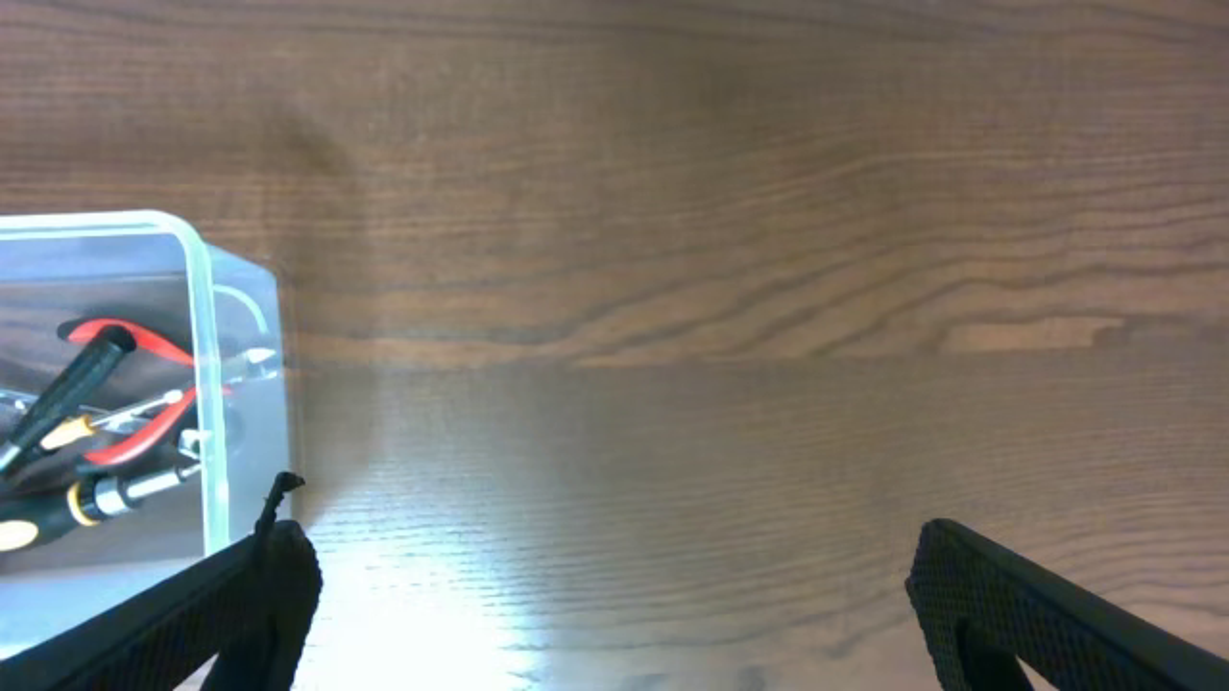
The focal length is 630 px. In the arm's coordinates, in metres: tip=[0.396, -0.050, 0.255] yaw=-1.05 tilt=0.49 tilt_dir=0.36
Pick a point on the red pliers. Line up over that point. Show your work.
Red pliers: at (79, 329)
Where the gripper would land: (571, 430)
Error right in the image ≈ -0.267 m
Error up in the image ≈ 0.054 m
Image right, in the arm's axes = (cos(yaw), sin(yaw)) = (cos(-1.05), sin(-1.05)) = (0.498, -0.867)
Image up, in the arm's axes = (-sin(yaw), cos(yaw)) = (0.867, 0.498)
Move = error right × image right + error up × image up = -0.267 × (0.498, -0.867) + 0.054 × (0.867, 0.498) = (-0.086, 0.258) m
Target = tip + move = (0.396, -0.050) + (-0.086, 0.258) = (0.310, 0.208) m
Length of the move = √((-0.086)² + 0.258²) = 0.272 m
Already lined up (within 0.02 m)? 0.272 ≥ 0.02, so no
